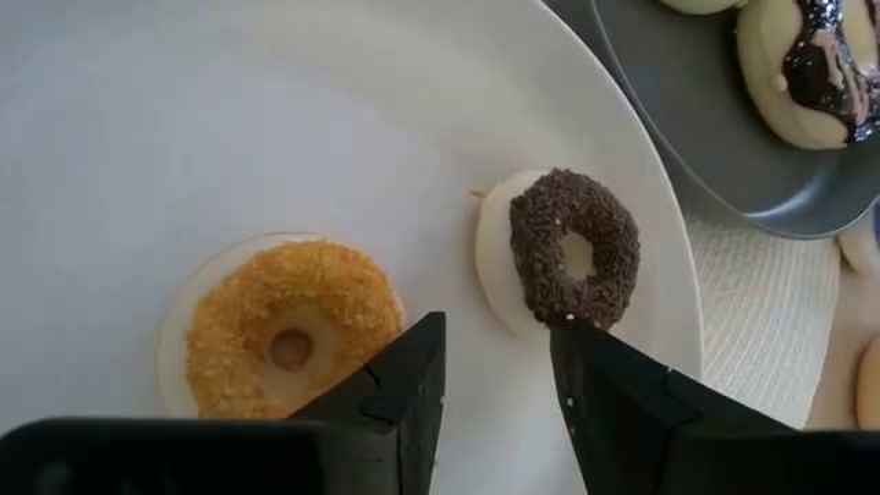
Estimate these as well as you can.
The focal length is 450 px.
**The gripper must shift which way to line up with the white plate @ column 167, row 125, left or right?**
Left

